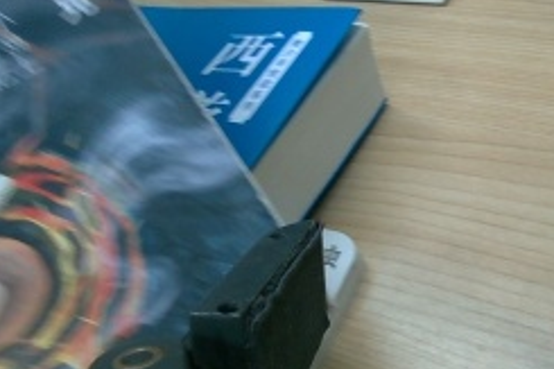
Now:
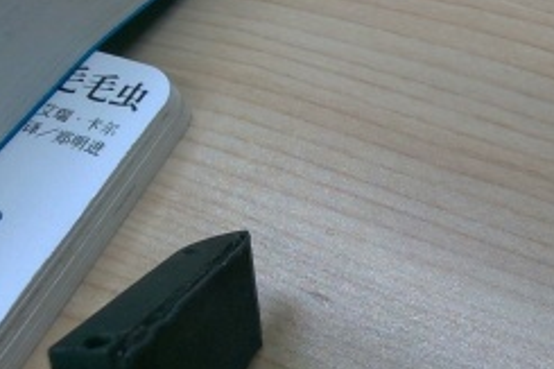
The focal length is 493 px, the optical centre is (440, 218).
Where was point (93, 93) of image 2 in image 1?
hidden
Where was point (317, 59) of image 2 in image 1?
[451, 209]
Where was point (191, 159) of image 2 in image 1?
[370, 297]
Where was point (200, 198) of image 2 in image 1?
[381, 327]
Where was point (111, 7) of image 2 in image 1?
[309, 192]
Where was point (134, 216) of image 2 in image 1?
[336, 344]
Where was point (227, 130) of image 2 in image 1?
[392, 272]
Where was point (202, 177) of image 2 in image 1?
[380, 311]
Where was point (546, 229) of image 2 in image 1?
out of view
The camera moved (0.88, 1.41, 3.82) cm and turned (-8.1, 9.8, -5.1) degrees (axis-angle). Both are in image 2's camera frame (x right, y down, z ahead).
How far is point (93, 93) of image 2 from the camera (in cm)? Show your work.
Same point in image 1: hidden, so can't triangulate
Estimated depth ≈ 11.2 cm
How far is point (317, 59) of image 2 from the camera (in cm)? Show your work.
Same point in image 1: (451, 209)
Lens distortion: small
Corrected for the turn = (451, 209) rotated by (8.1, -9.8, 5.1) degrees = (370, 135)
Shift in y = 135 - 59 = 76 px
Pixels from centre = 135 - 218 = -83 px
Depth = (focal length · move down - pixels from centre · move ahead) / shift = (493 · 1.41 - (-83) · 3.82) / 76 = (695.13 - (-317.06)) / 76 = 1012.19 / 76 = 13.3 cm
